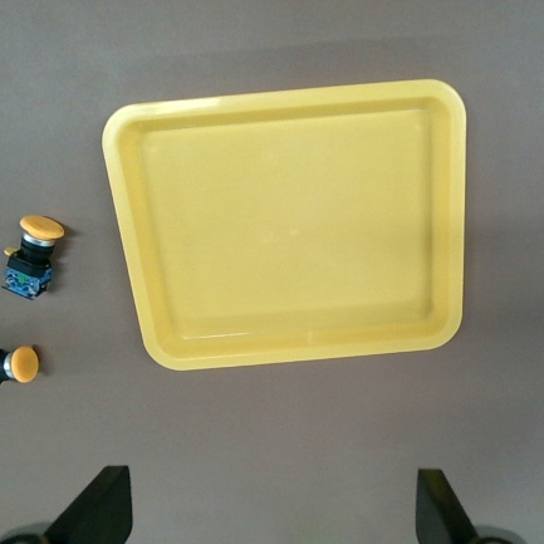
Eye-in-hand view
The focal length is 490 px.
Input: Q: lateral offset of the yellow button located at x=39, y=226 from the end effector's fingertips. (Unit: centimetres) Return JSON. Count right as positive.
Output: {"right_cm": -25.1}
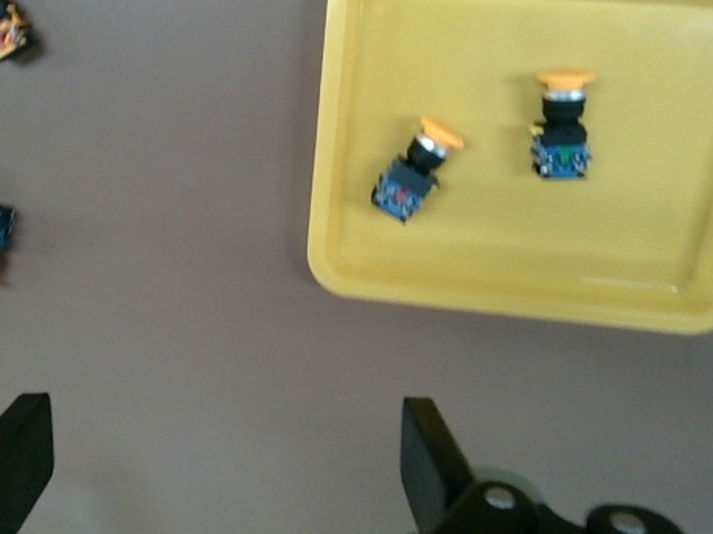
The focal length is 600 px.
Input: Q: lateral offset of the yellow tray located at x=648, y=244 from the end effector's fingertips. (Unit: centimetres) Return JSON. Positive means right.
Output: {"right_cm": 31.2}
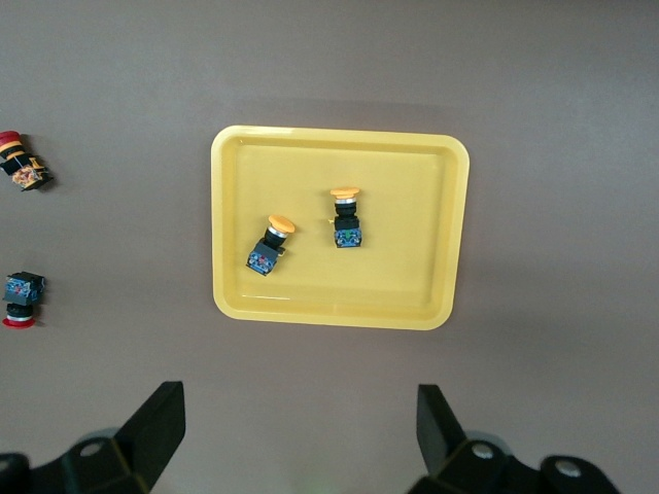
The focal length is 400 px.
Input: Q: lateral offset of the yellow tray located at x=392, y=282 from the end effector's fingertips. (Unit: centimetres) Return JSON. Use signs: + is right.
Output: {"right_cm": 10.2}
